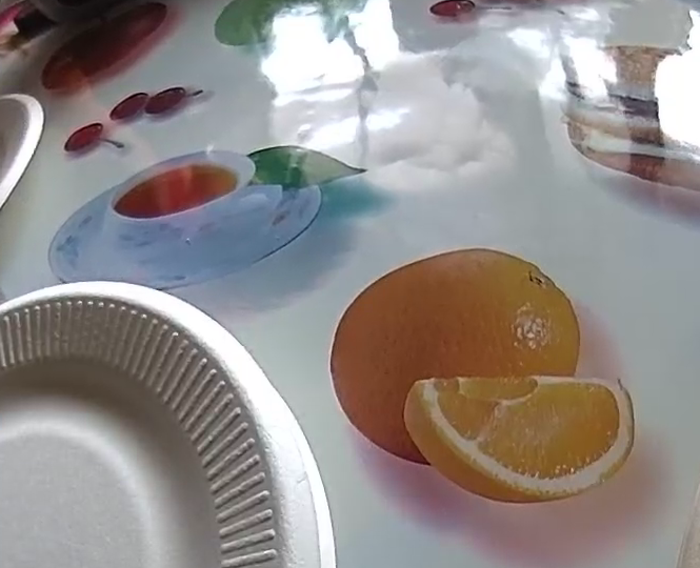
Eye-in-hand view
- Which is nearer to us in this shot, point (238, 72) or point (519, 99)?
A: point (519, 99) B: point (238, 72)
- A
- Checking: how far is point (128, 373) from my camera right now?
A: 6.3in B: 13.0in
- A
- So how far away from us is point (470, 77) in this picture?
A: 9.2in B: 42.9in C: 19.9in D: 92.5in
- A
